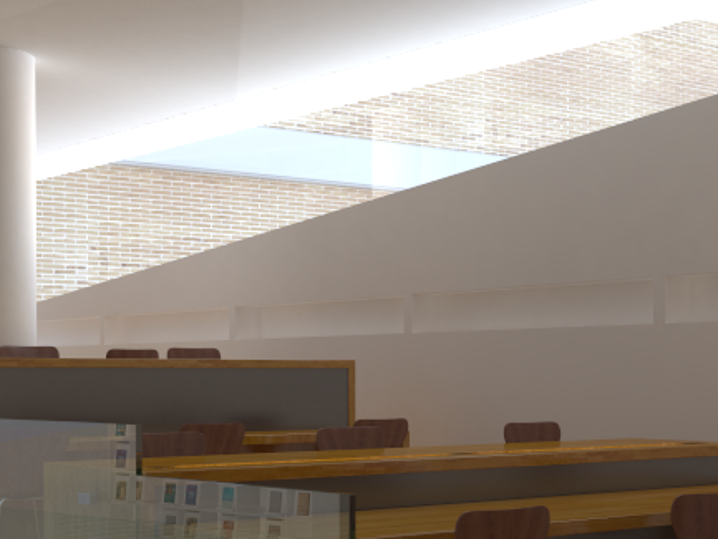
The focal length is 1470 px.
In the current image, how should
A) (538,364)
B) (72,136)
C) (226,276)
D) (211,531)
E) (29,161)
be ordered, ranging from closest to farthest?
1. (211,531)
2. (538,364)
3. (29,161)
4. (226,276)
5. (72,136)

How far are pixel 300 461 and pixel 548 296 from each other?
377 cm

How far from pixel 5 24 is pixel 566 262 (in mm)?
4218

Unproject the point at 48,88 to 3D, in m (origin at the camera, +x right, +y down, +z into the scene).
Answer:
(-2.44, -1.41, 11.82)

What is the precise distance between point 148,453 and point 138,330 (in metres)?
7.11

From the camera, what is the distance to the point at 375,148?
10310 mm

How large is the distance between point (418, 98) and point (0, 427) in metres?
5.03

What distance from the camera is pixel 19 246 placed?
35.0 feet

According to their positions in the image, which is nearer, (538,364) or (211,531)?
(211,531)

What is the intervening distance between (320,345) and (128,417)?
2716mm

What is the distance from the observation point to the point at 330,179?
1072 cm

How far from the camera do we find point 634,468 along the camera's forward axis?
6303 mm

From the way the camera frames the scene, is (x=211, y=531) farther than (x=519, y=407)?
No

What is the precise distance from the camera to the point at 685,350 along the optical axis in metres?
7.82

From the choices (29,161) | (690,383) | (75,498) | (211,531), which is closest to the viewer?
(211,531)

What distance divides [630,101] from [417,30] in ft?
5.27

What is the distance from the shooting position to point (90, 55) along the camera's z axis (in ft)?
35.2

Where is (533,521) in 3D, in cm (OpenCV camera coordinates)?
(55, 79, 455)

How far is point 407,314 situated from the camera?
32.0ft

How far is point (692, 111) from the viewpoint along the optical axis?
25.8 feet

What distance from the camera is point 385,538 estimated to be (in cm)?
450

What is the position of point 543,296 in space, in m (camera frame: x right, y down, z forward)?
(1.13, 0.17, 9.04)
